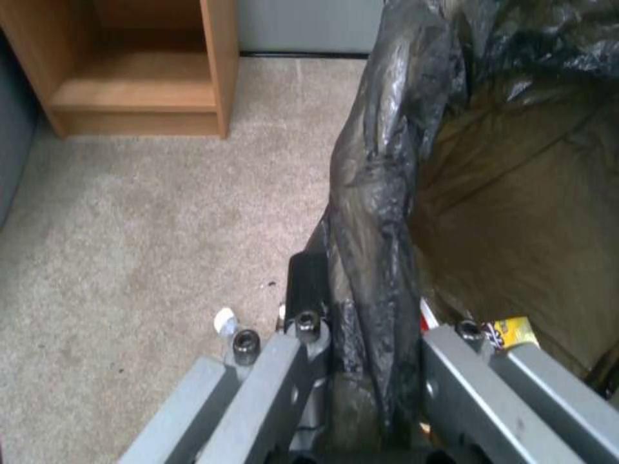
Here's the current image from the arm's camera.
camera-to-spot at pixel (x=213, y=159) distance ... 802 mm
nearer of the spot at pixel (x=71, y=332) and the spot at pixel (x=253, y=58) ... The spot at pixel (x=71, y=332)
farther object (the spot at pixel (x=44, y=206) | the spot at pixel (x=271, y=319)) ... The spot at pixel (x=44, y=206)
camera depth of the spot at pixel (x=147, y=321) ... 577 mm
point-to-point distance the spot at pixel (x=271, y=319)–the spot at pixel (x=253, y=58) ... 739 mm
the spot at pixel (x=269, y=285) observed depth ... 614 mm
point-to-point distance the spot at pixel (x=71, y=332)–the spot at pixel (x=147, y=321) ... 128 mm
